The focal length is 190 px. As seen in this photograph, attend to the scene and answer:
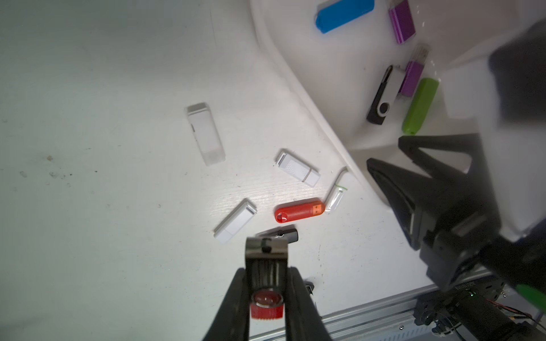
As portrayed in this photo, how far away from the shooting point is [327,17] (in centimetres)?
17.0

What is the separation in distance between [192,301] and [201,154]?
0.651ft

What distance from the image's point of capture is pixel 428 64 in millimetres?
209

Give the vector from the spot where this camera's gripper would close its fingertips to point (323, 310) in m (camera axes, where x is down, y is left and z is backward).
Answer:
(0.175, -0.088, -0.228)

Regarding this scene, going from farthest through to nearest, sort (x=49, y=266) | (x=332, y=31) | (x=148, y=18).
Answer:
(x=49, y=266) > (x=332, y=31) > (x=148, y=18)

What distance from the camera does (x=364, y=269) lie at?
1.012 feet

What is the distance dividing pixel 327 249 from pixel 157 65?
287mm

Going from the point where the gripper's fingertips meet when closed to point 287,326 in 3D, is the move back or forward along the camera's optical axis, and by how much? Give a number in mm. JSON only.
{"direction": "back", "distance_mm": 24}

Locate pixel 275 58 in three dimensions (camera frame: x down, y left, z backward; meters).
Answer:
(-0.097, -0.005, -0.179)

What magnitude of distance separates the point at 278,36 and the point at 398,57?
12.9 cm

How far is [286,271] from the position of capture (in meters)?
0.088

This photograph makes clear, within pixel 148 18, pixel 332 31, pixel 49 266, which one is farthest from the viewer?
pixel 49 266

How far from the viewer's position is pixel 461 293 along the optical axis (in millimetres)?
376

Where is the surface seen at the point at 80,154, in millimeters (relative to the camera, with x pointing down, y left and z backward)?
(-13, 177, -177)

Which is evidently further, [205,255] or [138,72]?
[205,255]

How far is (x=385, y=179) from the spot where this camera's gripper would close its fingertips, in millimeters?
138

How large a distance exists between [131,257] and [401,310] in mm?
469

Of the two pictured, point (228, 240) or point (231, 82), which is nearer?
point (231, 82)

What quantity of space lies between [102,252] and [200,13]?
0.828 feet

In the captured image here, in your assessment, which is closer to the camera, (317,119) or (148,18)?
(148,18)

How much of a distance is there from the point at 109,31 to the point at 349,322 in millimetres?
496

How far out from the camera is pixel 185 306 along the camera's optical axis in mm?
263

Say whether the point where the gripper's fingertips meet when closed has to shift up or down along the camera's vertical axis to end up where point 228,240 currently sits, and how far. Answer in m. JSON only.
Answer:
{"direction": "down", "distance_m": 0.031}

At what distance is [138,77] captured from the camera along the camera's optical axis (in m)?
0.166

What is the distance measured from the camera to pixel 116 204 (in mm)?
199

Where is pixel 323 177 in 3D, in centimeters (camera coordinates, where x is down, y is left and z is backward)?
(1.0, -6.5, -23.5)

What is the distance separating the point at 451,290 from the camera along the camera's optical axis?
1.228 feet
